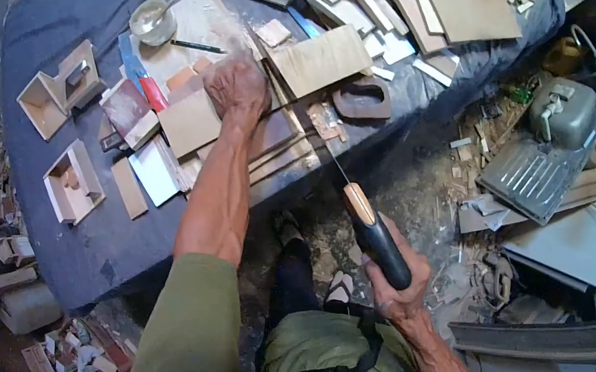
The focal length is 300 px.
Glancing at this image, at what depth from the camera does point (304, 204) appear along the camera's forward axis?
51.67 inches

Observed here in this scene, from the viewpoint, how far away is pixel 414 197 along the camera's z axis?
50.78 inches

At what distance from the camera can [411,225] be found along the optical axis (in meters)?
1.271

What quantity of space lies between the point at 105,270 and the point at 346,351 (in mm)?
495

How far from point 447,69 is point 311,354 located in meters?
0.589

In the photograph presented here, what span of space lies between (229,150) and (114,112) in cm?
28.1

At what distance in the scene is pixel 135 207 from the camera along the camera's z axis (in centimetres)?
51.6

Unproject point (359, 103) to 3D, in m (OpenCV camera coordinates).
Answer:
(0.111, -0.147, 0.520)

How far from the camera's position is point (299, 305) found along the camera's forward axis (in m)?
1.226

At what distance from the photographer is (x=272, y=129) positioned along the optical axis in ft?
1.560

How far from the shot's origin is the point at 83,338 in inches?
47.43

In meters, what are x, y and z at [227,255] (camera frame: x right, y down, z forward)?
(-0.070, 0.071, 0.292)

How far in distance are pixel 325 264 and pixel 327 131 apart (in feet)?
2.894

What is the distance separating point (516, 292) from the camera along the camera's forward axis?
1129mm

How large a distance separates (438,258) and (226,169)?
120.9cm

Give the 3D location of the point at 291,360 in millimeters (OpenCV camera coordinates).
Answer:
(-9, 304, 461)

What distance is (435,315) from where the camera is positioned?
128.3 cm

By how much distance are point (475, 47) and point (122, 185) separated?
780 millimetres
